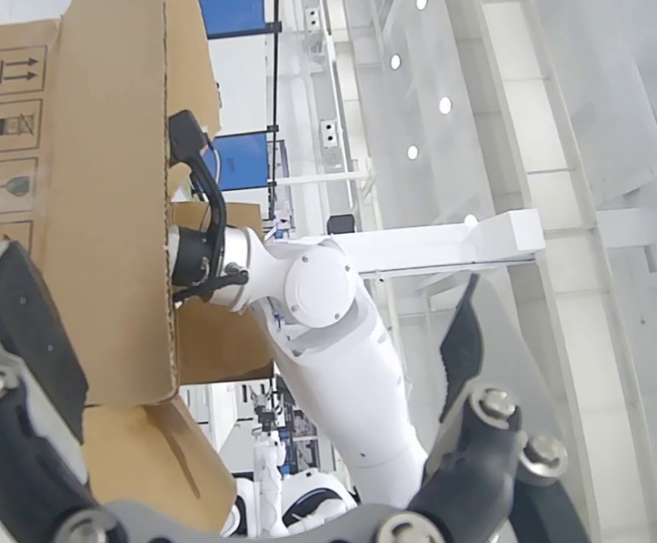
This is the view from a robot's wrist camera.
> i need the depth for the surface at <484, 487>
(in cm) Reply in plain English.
Relative to the camera, the surface at <484, 487> sits at a depth of 7.6 cm.
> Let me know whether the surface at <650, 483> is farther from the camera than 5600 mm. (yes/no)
No.
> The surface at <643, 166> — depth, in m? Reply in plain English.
The surface at <643, 166> has a depth from the camera of 4.030 m.
